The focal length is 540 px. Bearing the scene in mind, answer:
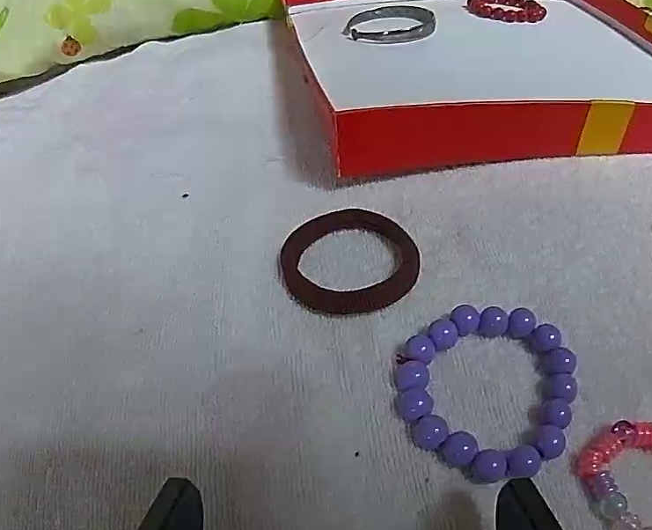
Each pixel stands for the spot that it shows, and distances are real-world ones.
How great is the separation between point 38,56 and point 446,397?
1.431ft

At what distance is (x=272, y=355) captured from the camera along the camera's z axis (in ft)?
0.553

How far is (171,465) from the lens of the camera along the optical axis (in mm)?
143

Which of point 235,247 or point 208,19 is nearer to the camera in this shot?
point 235,247

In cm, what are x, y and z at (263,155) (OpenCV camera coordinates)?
(-3.0, -5.3, 25.6)

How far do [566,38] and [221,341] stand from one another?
1.087 ft

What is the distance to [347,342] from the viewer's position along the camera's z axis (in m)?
0.169

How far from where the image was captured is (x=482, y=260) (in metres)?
0.190

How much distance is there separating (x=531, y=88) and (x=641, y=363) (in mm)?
186

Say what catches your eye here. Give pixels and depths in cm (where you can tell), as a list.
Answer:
- red tray [531, 140]: 22.5 cm
- red bead bracelet [505, 7]
- silver bangle [391, 24]
- brown ring [350, 262]
- purple bead bracelet [486, 393]

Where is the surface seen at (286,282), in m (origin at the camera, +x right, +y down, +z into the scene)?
(-0.014, 0.006, 0.188)

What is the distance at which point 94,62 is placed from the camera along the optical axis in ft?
1.363

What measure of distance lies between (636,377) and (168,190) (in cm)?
20.7

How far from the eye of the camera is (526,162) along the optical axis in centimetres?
23.2

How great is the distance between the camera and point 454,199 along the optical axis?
21.7cm

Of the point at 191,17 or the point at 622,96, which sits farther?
the point at 191,17

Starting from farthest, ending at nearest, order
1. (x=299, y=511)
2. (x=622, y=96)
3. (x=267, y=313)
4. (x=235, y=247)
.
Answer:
(x=622, y=96) → (x=235, y=247) → (x=267, y=313) → (x=299, y=511)

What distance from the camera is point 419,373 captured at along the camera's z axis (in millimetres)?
154
